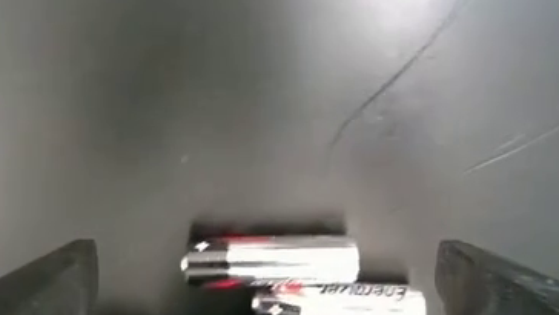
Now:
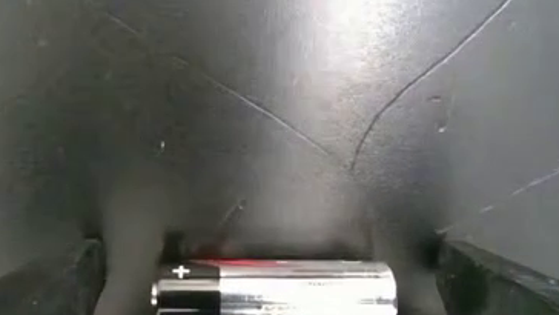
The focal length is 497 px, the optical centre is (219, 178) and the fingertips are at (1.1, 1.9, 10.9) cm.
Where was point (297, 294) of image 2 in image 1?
[285, 260]
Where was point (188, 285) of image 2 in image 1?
[206, 256]
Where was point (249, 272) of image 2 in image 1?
[250, 246]
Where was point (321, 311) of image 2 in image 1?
[303, 272]
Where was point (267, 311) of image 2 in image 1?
[264, 273]
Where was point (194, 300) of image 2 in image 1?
[211, 266]
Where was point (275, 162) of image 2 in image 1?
[269, 165]
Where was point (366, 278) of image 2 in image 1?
[335, 248]
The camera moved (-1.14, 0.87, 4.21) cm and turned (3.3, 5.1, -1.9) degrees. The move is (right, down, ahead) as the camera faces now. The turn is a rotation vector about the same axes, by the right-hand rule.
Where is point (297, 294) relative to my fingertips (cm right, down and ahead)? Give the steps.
In image 1: (285, 260)
Lens distortion: small
Without the rotation = (285, 260) rotated by (-3.3, -5.1, 1.9) degrees = (238, 290)
Shift in x = 238 − 297 = -59 px
Pixels from centre = 238 − 219 = 19 px
Depth = (focal length × move right − pixels from centre × move ahead) ÷ shift = (497 × (-1.14) − 19 × 4.21) ÷ (-59) = (-566.58 − 79.99) ÷ (-59) = -646.57 ÷ (-59) = 11.0 cm
Right of the camera = (x − centre x) × depth ÷ focal length = (297 − 219) × 11.0 ÷ 497 = 1.7 cm
Down from the camera = (y − centre y) × depth ÷ focal length = (294 − 178) × 11.0 ÷ 497 = 2.6 cm
Offset = (right, down, depth) − fingertips = (1.7, 2.6, 11.0) − (1.1, 1.9, 10.9) = (0.6, 0.7, 0.1) cm
Between the fingers? yes
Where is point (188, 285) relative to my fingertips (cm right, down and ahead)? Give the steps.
In image 1: (206, 256)
Lens distortion: small
Without the rotation = (206, 256) rotated by (-3.3, -5.1, 1.9) degrees = (158, 285)
Shift in x = 158 − 188 = -30 px
Pixels from centre = 158 − 219 = -61 px
Depth = (focal length × move right − pixels from centre × move ahead) ÷ shift = (497 × (-1.14) − (-61) × 4.21) ÷ (-30) = (-566.58 − (-256.81)) ÷ (-30) = -309.77 ÷ (-30) = 10.3 cm
Right of the camera = (x − centre x) × depth ÷ focal length = (188 − 219) × 10.3 ÷ 497 = -0.6 cm
Down from the camera = (y − centre y) × depth ÷ focal length = (285 − 178) × 10.3 ÷ 497 = 2.2 cm
Offset = (right, down, depth) − fingertips = (-0.6, 2.2, 10.3) − (1.1, 1.9, 10.9) = (-1.7, 0.3, -0.6) cm
Between the fingers? yes
